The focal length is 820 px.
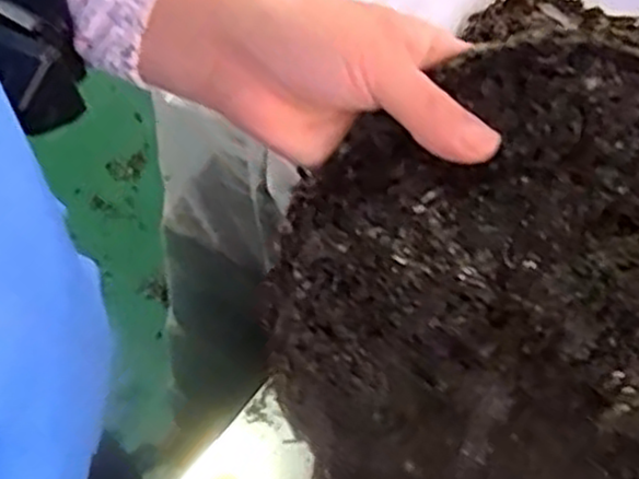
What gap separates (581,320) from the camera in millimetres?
289

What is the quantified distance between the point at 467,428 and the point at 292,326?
0.273ft

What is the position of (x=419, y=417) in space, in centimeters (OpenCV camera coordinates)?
(3.8, 6.7, 30.3)

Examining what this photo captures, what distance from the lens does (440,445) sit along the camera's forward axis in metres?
0.299

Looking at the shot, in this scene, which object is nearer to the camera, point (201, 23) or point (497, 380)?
point (497, 380)

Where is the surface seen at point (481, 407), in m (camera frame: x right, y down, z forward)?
(0.060, 0.062, 0.294)

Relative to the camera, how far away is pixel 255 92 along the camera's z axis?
335 millimetres

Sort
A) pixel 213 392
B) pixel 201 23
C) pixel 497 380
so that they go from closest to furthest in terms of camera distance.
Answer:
pixel 497 380 < pixel 201 23 < pixel 213 392

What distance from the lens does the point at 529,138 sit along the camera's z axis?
1.034 ft

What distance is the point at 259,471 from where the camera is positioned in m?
0.657

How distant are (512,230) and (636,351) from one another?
0.065 m

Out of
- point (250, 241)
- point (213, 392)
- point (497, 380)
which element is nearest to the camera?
point (497, 380)

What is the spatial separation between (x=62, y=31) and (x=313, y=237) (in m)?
0.135

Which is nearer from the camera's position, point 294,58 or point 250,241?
point 294,58

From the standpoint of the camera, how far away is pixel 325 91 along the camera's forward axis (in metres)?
0.324

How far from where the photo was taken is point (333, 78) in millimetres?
319

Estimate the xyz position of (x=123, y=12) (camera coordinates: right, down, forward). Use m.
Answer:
(-0.076, -0.089, 0.342)

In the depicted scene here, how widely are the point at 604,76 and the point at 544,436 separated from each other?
0.136m

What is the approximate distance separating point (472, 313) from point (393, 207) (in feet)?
0.184

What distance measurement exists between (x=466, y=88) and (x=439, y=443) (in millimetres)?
140

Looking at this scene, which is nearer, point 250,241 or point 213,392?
point 250,241

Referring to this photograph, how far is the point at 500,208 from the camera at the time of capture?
31.5cm

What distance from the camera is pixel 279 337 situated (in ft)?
1.096
